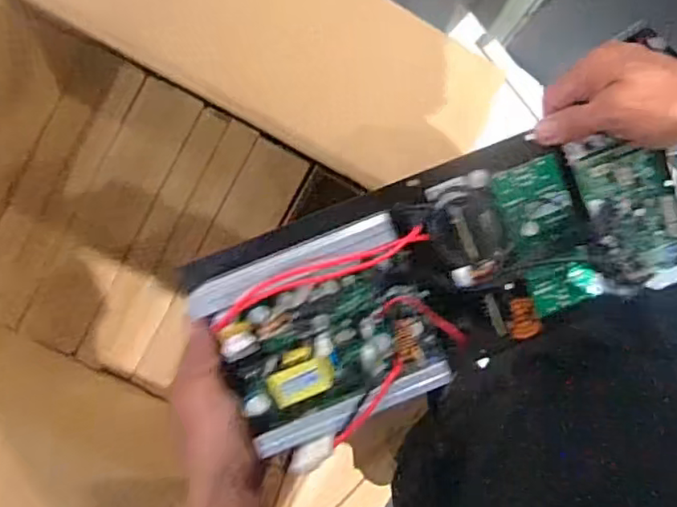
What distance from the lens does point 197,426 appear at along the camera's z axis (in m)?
0.417

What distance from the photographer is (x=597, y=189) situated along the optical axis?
385mm

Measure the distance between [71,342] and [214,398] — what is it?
0.472 meters

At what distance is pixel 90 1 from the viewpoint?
25.49 inches

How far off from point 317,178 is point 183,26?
0.224 m

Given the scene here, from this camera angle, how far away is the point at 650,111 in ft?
1.103

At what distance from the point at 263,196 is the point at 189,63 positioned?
186 millimetres

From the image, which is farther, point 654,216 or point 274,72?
point 274,72

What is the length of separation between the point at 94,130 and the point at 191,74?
184 millimetres

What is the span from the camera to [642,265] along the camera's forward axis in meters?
0.392

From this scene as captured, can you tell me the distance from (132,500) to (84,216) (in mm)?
357

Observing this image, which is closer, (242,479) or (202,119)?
(242,479)

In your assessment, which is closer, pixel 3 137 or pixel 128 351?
pixel 3 137

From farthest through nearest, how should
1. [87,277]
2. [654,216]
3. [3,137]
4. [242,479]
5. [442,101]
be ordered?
[87,277] > [3,137] > [442,101] > [242,479] > [654,216]

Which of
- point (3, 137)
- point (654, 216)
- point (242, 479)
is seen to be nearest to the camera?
point (654, 216)

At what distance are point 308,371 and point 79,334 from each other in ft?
1.705

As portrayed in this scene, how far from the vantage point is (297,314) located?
0.409 metres

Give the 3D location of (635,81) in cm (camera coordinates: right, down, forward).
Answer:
(17.9, -10.4, 33.4)

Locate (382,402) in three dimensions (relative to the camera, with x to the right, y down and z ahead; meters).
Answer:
(0.030, 0.096, 0.385)

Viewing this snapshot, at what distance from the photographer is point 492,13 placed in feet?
4.208

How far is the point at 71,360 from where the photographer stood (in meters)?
0.805

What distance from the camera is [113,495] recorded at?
615 millimetres

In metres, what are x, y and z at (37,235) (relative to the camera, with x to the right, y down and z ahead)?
(-0.354, -0.022, 0.790)
